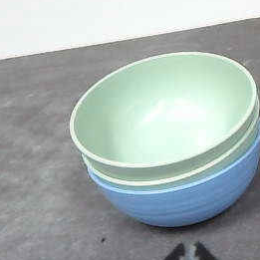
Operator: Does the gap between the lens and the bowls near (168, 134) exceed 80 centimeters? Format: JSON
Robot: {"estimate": false}
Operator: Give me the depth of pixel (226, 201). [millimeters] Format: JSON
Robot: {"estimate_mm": 303}
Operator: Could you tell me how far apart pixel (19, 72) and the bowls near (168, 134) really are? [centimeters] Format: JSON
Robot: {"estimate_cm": 49.3}
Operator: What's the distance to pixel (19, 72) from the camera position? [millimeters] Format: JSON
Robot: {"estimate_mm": 809}
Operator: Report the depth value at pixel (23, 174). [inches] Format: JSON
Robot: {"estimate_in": 18.7}
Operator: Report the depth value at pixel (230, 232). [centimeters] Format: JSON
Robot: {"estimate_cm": 31.1}
